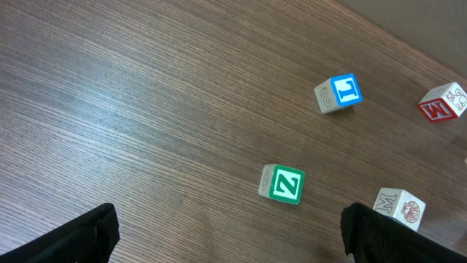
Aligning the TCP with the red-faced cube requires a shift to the right.
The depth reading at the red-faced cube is 26.7 cm.
